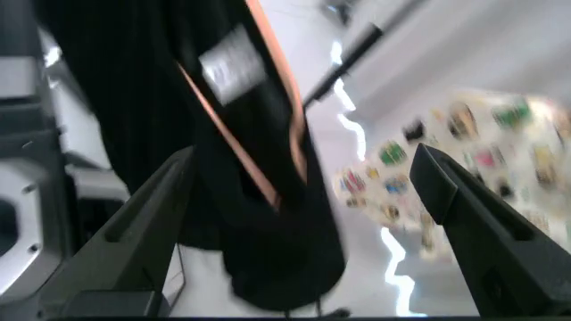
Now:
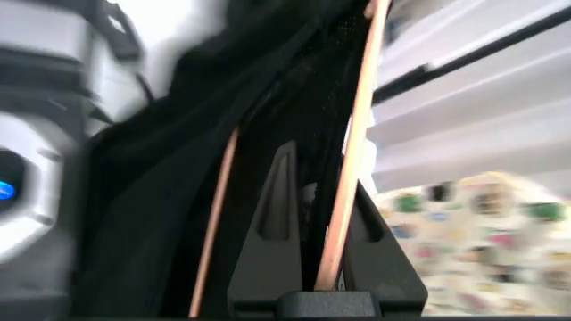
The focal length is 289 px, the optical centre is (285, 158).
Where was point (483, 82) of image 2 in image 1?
[438, 31]
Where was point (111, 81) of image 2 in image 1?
[88, 132]
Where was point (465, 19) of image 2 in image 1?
out of view
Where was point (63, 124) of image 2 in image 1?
[38, 159]
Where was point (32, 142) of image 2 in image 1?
[11, 181]
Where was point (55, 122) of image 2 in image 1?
[30, 159]
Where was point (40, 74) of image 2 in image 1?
[3, 119]
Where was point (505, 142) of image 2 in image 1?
[475, 80]
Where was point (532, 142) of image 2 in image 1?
[499, 71]
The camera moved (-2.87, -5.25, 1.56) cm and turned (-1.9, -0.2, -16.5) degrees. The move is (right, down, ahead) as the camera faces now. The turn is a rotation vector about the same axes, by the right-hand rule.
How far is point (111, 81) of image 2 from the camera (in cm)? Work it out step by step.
In image 1: (88, 132)
Lens distortion: small
Corrected for the turn = (88, 132) rotated by (1.9, 0.2, 16.5) degrees = (105, 67)
Disparity in y = 67 - 81 = -14 px
Pixels from centre = 67 - 158 = -91 px
Depth = (focal length · move down - pixels from centre · move ahead) / disparity = (289 · (-5.25) - (-91) · 1.56) / (-14) = (-1517.25 - (-141.96)) / (-14) = -1375.29 / (-14) = 98.2 cm
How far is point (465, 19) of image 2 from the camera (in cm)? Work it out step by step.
In image 1: out of view, so can't triangulate
Depth by eye ≈ 122.4 cm
